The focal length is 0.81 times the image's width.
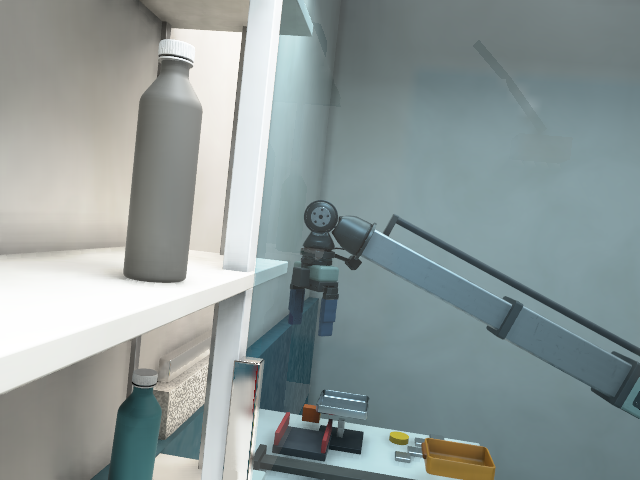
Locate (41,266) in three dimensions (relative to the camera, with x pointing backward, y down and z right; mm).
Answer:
(-454, 23, -241)

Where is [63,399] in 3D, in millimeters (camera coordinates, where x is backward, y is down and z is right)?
(-630, 192, -309)

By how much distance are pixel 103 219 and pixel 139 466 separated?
31.3 centimetres

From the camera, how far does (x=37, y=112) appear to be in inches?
20.85

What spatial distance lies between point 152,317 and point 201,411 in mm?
720

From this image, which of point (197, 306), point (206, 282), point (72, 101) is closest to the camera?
point (197, 306)

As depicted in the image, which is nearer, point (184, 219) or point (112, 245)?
point (184, 219)

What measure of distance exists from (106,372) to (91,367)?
0.142 ft

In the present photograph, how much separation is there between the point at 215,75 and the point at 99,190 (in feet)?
1.44

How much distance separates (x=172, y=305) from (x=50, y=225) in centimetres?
28.3

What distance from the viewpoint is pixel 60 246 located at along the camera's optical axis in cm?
59.1

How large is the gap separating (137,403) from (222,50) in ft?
2.26

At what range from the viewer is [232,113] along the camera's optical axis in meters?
1.13

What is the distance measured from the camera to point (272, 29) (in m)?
0.57

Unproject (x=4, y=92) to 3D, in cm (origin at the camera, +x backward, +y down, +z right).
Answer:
(-48.3, -13.6, -29.1)

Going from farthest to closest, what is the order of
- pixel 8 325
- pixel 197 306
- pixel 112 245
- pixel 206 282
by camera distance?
pixel 112 245
pixel 206 282
pixel 197 306
pixel 8 325

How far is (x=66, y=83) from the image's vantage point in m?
0.57

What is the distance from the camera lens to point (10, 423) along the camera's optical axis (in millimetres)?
542

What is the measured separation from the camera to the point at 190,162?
436 mm

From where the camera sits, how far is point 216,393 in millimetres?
586

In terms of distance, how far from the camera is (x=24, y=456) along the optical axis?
0.57 meters

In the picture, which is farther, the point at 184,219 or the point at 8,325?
the point at 184,219

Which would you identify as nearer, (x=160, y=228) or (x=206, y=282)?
(x=160, y=228)
